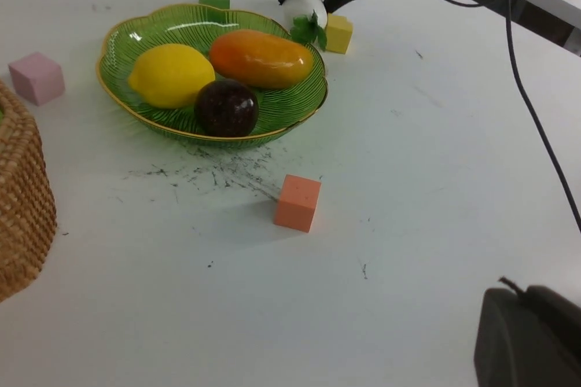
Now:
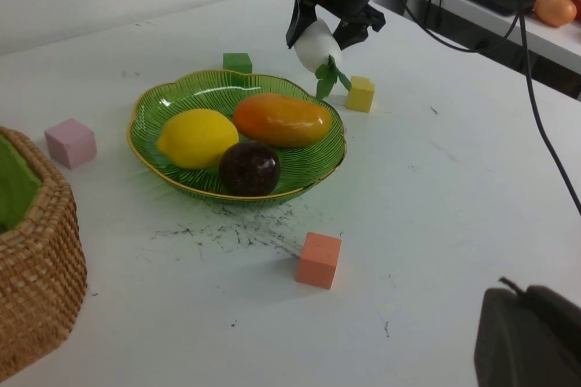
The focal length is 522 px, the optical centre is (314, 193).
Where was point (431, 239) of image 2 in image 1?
[412, 184]
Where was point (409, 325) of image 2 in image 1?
[386, 269]
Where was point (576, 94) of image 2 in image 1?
[562, 43]
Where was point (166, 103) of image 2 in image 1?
[138, 38]
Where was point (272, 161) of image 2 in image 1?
[250, 101]
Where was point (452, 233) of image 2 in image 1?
[433, 179]
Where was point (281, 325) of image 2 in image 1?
[258, 267]
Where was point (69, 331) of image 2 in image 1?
[39, 270]
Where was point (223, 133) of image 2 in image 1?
[198, 70]
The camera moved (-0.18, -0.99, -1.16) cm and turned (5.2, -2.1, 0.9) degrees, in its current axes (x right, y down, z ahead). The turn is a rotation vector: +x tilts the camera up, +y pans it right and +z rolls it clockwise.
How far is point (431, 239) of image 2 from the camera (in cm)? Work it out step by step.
In image 1: (412, 184)
Lens distortion: small
With the camera's turn undone = (412, 184) rotated by (-5.2, 2.1, -0.9) degrees = (432, 230)
Shift in y = 230 - 239 = -9 px, too small to triangulate
Estimated depth: about 55.4 cm
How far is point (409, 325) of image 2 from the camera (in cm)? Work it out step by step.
In image 1: (386, 269)
Lens distortion: small
With the camera's turn undone = (386, 269) rotated by (-5.2, 2.1, -0.9) degrees = (409, 317)
Shift in y = 317 - 325 = -8 px, too small to triangulate
Estimated depth: about 46.9 cm
